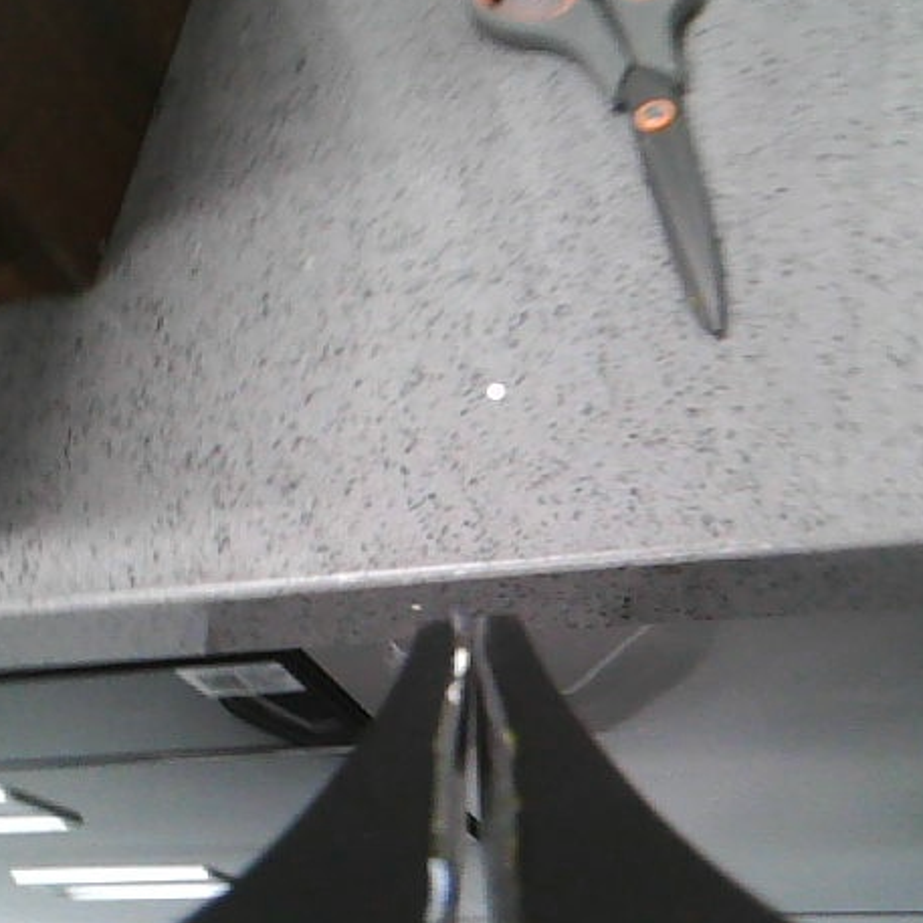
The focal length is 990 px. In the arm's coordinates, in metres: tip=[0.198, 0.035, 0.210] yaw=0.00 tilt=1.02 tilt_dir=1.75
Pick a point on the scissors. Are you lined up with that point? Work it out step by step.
Scissors: pixel (614, 23)
Going straight down, the gripper lands at: (621, 871)
Gap right in the image ≈ 0.031 m
Gap up in the image ≈ 0.256 m
Image right, in the arm's axes = (cos(yaw), sin(yaw)) = (cos(0.00), sin(0.00)) = (1.000, 0.000)
Image up, in the arm's axes = (-sin(yaw), cos(yaw)) = (0.000, 1.000)
Move = gap right * image right + gap up * image up = 0.031 * (1.000, 0.000) + 0.256 * (0.000, 1.000) = (0.031, 0.256) m
Target = tip + move = (0.198, 0.035) + (0.031, 0.256) = (0.229, 0.291) m
Distance to move = sqrt(0.031^2 + 0.256^2) = 0.258 m
Lined up (within 0.02 m)? 0.258 >= 0.02, so no
